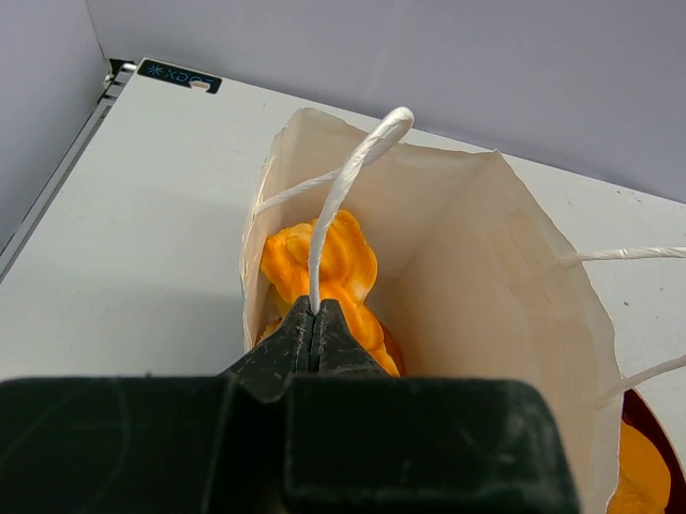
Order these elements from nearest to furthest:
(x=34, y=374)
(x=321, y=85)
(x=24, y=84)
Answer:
(x=34, y=374)
(x=24, y=84)
(x=321, y=85)

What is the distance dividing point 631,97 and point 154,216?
62.0 centimetres

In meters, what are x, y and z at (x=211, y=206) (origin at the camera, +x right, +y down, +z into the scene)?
(-0.146, -0.065, 0.498)

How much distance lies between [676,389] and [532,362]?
16.22 inches

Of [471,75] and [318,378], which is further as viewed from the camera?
[471,75]

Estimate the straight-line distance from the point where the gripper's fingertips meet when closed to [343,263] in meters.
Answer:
0.136

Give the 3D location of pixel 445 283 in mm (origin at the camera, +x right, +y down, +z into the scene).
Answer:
(83, 17, 317)

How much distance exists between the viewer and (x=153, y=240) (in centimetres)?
46.3

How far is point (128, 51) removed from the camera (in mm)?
588

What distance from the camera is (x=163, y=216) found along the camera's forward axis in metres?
0.479

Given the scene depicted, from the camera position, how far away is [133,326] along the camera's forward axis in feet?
1.357

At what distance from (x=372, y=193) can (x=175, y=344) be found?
262mm

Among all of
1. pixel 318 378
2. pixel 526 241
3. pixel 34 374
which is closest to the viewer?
pixel 318 378

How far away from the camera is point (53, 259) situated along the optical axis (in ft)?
1.412

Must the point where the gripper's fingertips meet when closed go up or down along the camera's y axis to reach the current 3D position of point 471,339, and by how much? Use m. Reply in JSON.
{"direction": "down", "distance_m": 0.039}

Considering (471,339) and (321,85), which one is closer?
(471,339)

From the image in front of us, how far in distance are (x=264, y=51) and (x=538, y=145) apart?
42.1 cm

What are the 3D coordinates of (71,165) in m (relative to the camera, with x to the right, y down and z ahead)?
(-0.323, -0.117, 0.510)

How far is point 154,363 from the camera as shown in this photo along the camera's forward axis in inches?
15.76

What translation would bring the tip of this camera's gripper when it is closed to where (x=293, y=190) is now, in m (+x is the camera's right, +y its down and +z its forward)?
(-0.018, -0.057, 0.088)

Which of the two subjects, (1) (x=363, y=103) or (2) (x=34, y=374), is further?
(1) (x=363, y=103)

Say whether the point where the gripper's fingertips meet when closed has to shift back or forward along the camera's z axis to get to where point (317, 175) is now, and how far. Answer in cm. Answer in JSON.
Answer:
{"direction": "forward", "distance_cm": 10.8}

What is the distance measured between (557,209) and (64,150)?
0.684m

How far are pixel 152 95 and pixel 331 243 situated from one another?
43.1 cm

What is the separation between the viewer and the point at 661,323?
545mm

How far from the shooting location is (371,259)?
0.954 ft

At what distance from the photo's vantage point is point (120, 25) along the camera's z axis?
55.5cm
